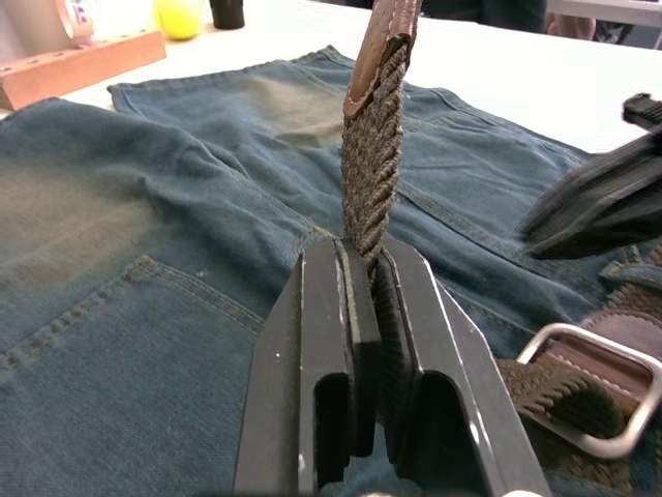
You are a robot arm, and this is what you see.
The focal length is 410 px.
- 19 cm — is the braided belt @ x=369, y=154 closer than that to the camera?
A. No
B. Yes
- B. Yes
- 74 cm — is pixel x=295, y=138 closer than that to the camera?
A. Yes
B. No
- A. Yes
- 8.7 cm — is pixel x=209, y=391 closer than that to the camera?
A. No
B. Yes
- A. No
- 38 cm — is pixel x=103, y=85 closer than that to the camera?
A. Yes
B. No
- B. No
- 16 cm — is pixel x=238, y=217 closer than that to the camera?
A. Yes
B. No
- B. No
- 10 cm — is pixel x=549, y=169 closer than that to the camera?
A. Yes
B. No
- B. No
